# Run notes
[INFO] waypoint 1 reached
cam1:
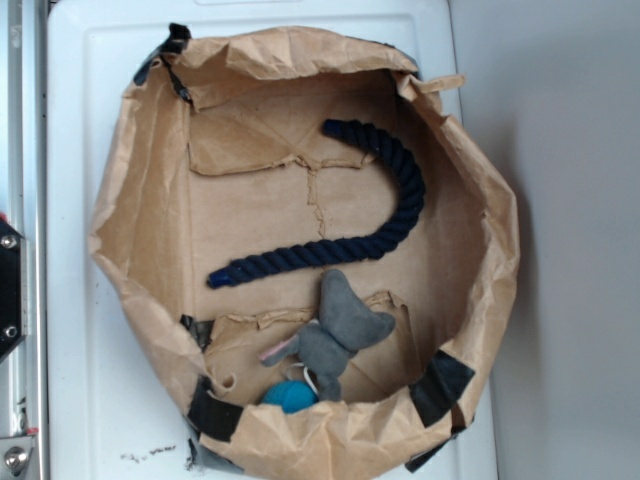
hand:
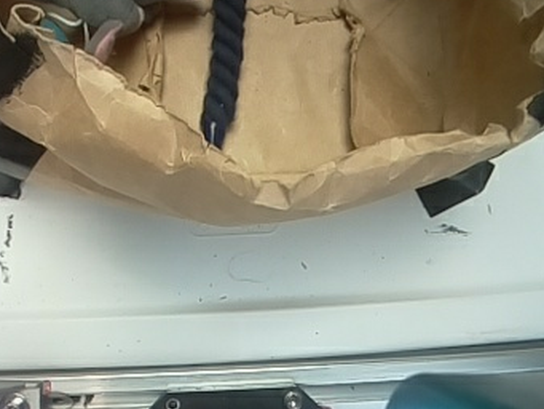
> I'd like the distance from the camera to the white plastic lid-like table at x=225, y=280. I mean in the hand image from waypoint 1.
28 cm
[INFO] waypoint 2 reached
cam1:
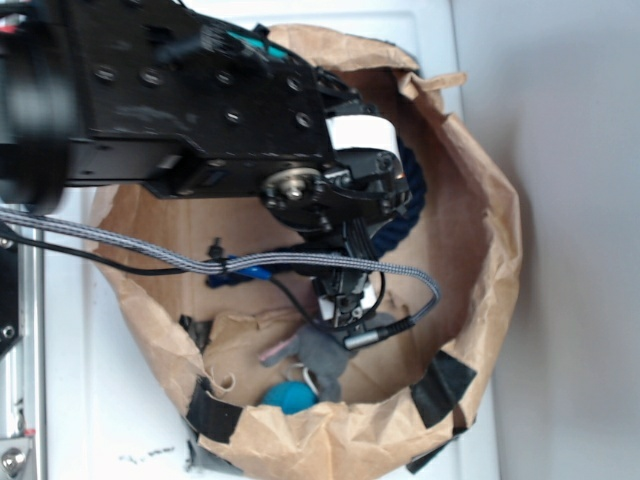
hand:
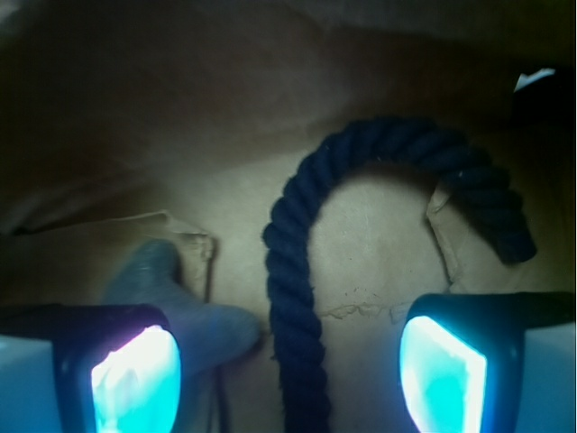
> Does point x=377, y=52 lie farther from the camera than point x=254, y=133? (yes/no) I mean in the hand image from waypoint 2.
no
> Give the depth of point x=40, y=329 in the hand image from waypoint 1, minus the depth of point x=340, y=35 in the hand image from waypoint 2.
16 cm
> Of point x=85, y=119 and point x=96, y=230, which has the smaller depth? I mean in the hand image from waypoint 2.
point x=85, y=119
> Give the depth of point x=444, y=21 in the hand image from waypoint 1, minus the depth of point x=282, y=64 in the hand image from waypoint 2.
20 cm
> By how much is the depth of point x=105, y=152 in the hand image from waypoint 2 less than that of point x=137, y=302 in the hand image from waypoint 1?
15 cm
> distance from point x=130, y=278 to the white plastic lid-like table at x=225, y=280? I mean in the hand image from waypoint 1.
5 cm
